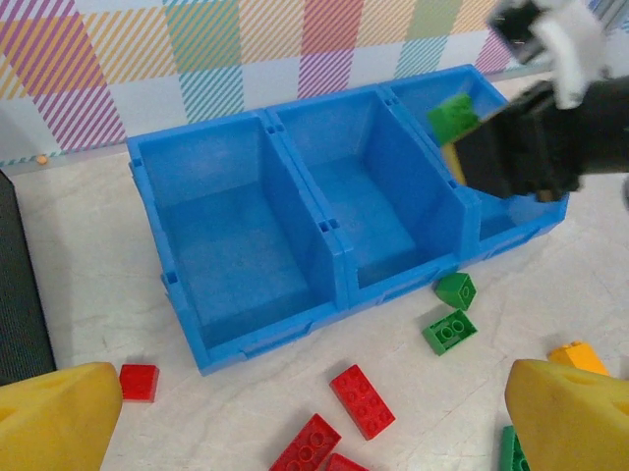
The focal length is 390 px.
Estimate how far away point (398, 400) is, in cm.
39.5
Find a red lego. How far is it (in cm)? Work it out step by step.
Location: (370, 412)
Endpoints: (348, 412), (376, 392)
Size in pixels = sqrt((376 - 348)^2 + (412 - 392)^2) = 34 px
Physical size ≈ 3.3 cm
Distance from the camera = focal length * physical size / size in pixels = 390 * 3.3 / 34 = 37.9 cm
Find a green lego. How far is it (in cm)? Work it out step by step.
Location: (455, 328)
Endpoints: (441, 319), (457, 344)
Size in pixels = sqrt((457 - 441)^2 + (344 - 319)^2) = 30 px
Physical size ≈ 3.2 cm
Distance from the camera = focal length * physical size / size in pixels = 390 * 3.2 / 30 = 41.6 cm
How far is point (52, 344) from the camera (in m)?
0.39
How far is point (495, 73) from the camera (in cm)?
75.1
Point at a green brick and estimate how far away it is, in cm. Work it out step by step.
Location: (450, 120)
Endpoints: (433, 130), (472, 107)
Size in pixels = sqrt((472 - 433)^2 + (130 - 107)^2) = 45 px
Physical size ≈ 3.5 cm
Distance from the camera = focal length * physical size / size in pixels = 390 * 3.5 / 45 = 30.3 cm
